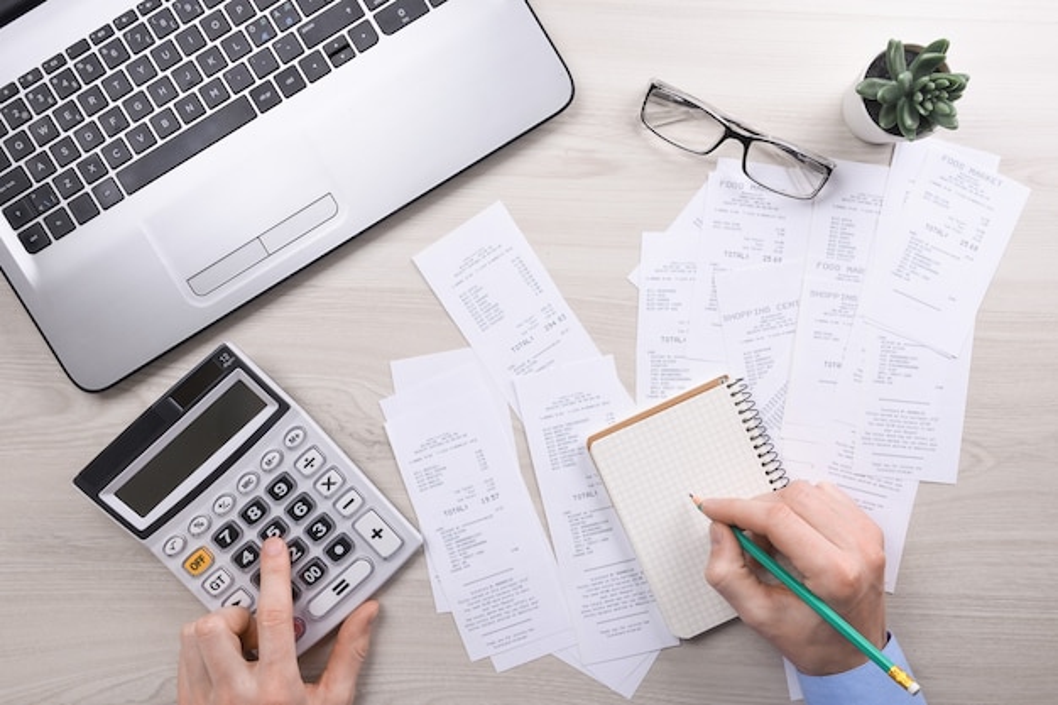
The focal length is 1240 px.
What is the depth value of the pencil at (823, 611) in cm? around 77.2 centimetres
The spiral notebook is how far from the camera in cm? around 82.2 centimetres
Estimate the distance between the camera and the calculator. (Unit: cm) around 81.7 centimetres
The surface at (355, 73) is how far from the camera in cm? around 78.4 centimetres
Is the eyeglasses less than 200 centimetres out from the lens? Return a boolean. true
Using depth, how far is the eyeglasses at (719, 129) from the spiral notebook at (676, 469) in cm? around 22.9 centimetres
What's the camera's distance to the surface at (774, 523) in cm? around 76.9 centimetres
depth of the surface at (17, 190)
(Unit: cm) around 77.4 centimetres
